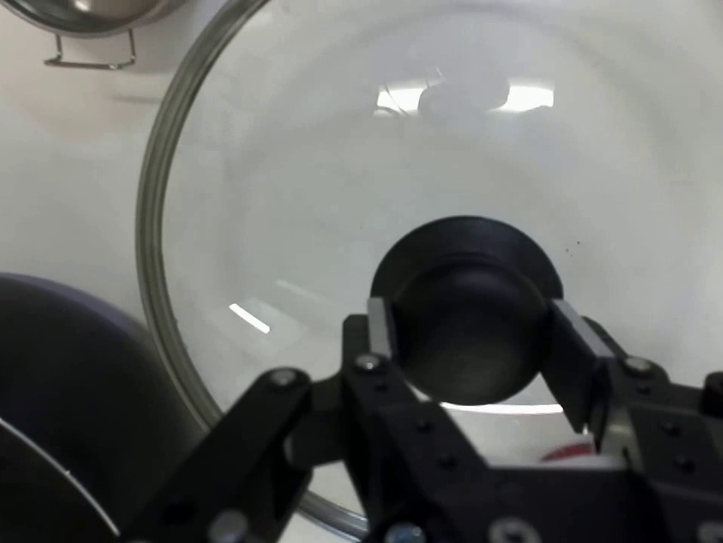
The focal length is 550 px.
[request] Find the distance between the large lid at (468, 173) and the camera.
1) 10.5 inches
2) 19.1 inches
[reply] 1
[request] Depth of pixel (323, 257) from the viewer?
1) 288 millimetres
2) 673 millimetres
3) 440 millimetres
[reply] 1
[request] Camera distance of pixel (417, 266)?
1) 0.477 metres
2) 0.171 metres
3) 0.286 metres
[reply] 2
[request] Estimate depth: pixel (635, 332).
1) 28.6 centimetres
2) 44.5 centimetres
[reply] 1
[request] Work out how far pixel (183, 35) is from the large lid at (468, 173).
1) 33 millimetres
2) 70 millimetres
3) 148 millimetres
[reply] 3
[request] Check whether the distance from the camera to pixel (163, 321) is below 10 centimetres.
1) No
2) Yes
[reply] 1
